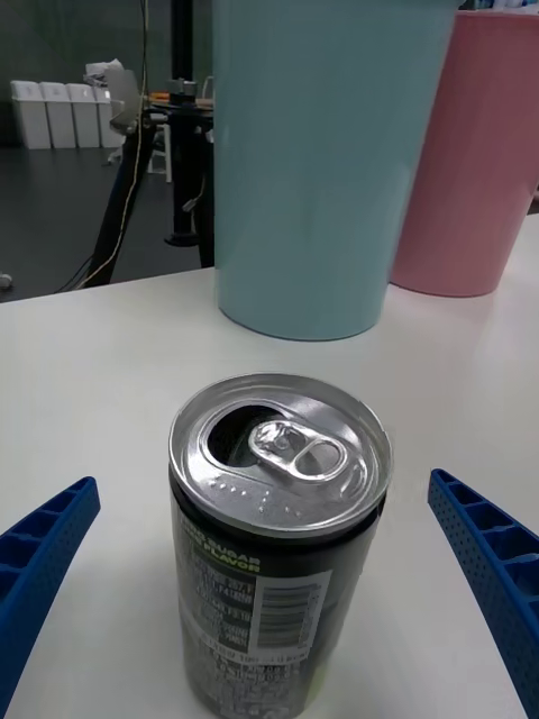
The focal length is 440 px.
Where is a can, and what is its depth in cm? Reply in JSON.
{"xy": [275, 512], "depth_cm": 8.8}
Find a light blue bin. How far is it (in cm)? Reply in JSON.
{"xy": [319, 138], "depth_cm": 26.0}
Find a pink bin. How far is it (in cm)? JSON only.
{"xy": [477, 171], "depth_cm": 36.9}
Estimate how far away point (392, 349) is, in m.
0.34
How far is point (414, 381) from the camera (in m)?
0.31
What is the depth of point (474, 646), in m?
0.16
